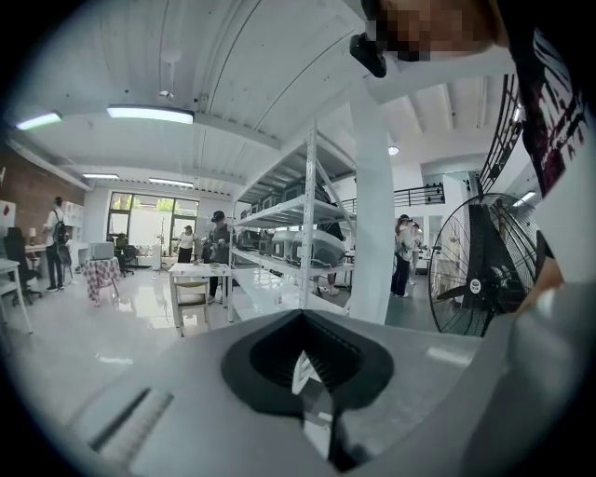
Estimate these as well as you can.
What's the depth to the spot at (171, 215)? ~3.42 m
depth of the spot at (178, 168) ~2.43 m
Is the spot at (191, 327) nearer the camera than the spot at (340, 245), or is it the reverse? the spot at (340, 245)
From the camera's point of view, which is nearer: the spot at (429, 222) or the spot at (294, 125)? the spot at (294, 125)
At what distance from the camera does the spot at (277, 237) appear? ~1.24 m
